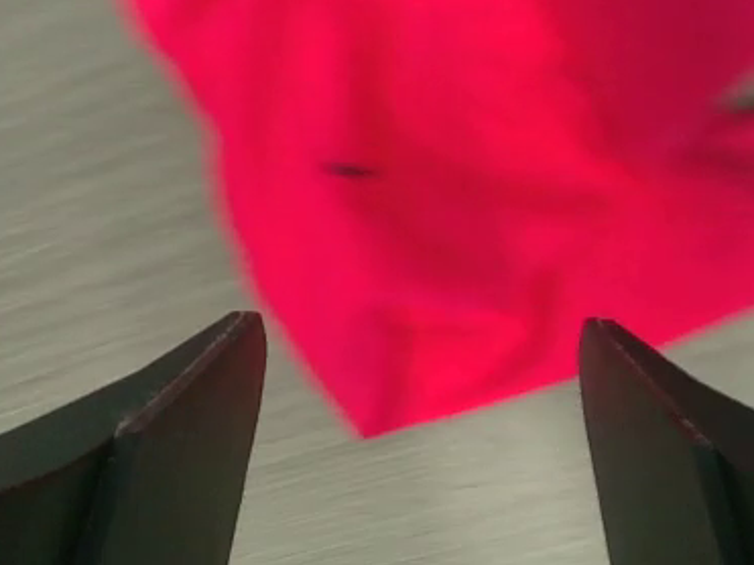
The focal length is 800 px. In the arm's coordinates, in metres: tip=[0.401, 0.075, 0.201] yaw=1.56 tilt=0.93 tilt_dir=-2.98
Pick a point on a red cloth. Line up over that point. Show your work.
Red cloth: at (472, 21)
Where the gripper would land: (520, 306)
Gap right in the picture ≈ -0.016 m
Gap up in the picture ≈ 0.106 m
Picture right, in the arm's axes = (cos(yaw), sin(yaw)) = (cos(1.56), sin(1.56)) = (0.011, 1.000)
Picture up, in the arm's axes = (-sin(yaw), cos(yaw)) = (-1.000, 0.011)
Move = gap right × picture right + gap up × picture up = -0.016 × (0.011, 1.000) + 0.106 × (-1.000, 0.011) = (-0.106, -0.015) m
New position = tip + move = (0.401, 0.075) + (-0.106, -0.015) = (0.295, 0.060) m
Distance to move = √((-0.106)² + (-0.015)²) = 0.107 m
Already lined up (within 0.02 m)? 0.107 ≥ 0.02, so no
